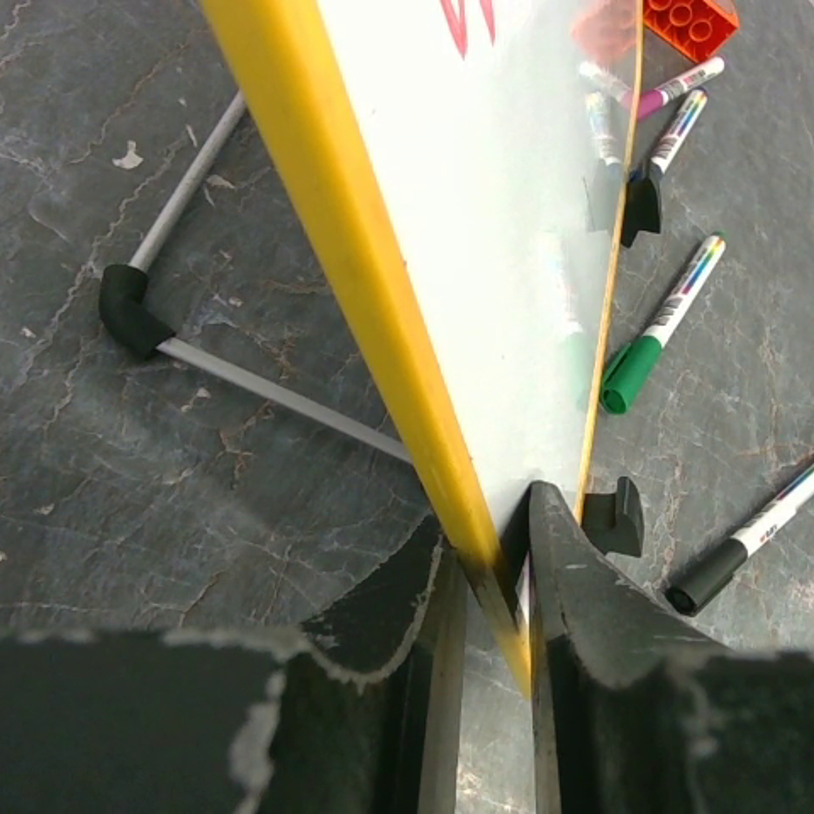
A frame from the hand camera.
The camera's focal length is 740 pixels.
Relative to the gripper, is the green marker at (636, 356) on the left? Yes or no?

No

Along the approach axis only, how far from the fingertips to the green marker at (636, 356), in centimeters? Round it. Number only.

12

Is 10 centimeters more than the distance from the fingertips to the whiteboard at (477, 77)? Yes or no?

Yes

